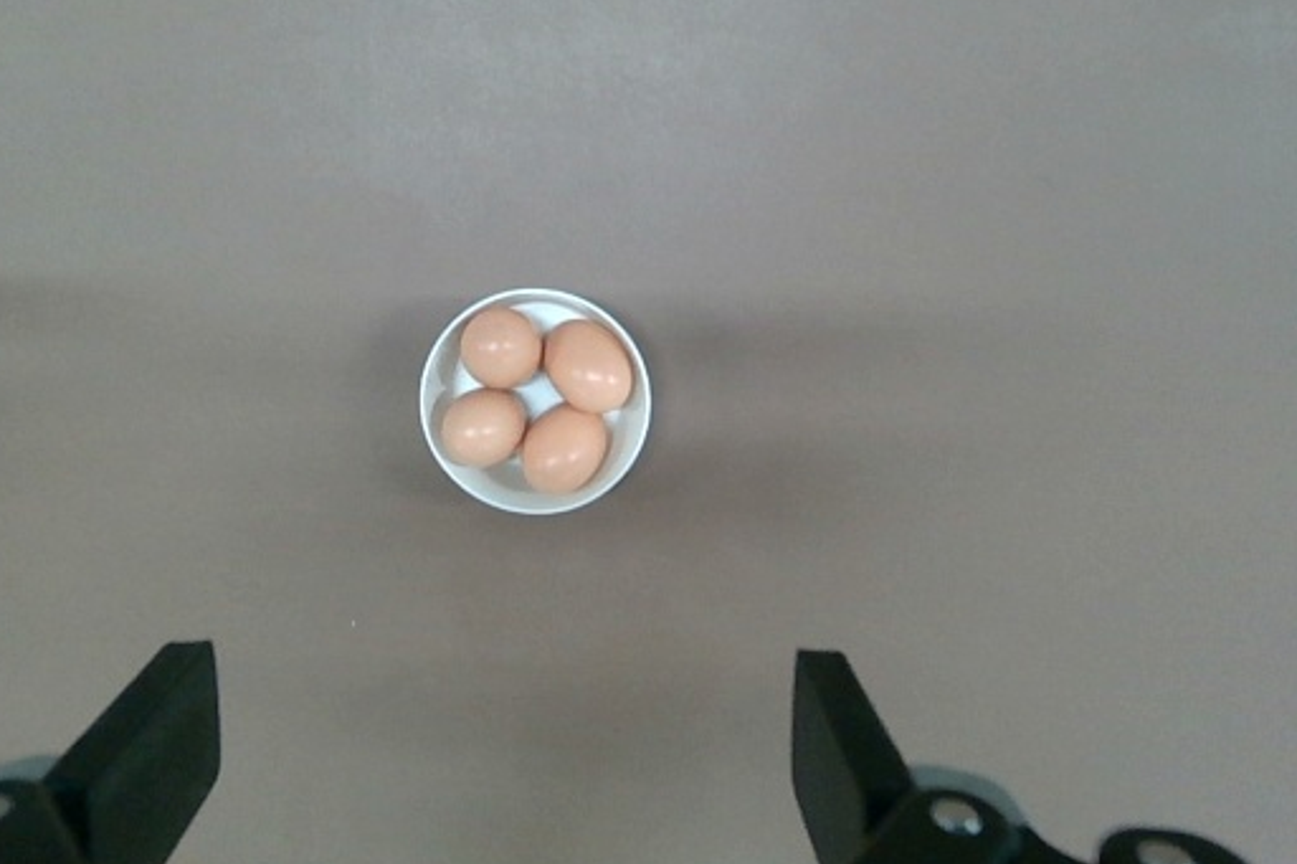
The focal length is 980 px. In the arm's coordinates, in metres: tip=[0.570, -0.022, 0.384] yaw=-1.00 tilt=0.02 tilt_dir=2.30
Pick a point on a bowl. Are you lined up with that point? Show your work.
Bowl: at (502, 487)
Going straight down, the gripper lands at: (564, 349)
Error right in the image ≈ -0.034 m
Error up in the image ≈ -0.075 m
Image right, in the arm's axes = (cos(yaw), sin(yaw)) = (cos(-1.00), sin(-1.00)) = (0.540, -0.841)
Image up, in the arm's axes = (-sin(yaw), cos(yaw)) = (0.841, 0.540)
Move = error right * image right + error up * image up = -0.034 * (0.540, -0.841) + (-0.075) * (0.841, 0.540) = (-0.081, -0.012) m
Goal = tip + move = (0.570, -0.022) + (-0.081, -0.012) = (0.489, -0.034) m
Distance to move = sqrt((-0.081)^2 + (-0.012)^2) = 0.082 m
Lined up (within 0.02 m)? 0.082 >= 0.02, so no
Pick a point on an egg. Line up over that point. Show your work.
Egg: at (586, 361)
Going straight down, the gripper lands at: (564, 349)
Error right in the image ≈ 0.012 m
Error up in the image ≈ -0.005 m
Image right, in the arm's axes = (cos(yaw), sin(yaw)) = (cos(-1.00), sin(-1.00)) = (0.540, -0.841)
Image up, in the arm's axes = (-sin(yaw), cos(yaw)) = (0.841, 0.540)
Move = error right * image right + error up * image up = 0.012 * (0.540, -0.841) + (-0.005) * (0.841, 0.540) = (0.002, -0.013) m
Goal = tip + move = (0.570, -0.022) + (0.002, -0.013) = (0.572, -0.035) m
Distance to move = sqrt(0.002^2 + (-0.013)^2) = 0.013 m
Lined up to begin with (within 0.02 m)? 0.013 < 0.02, so yes
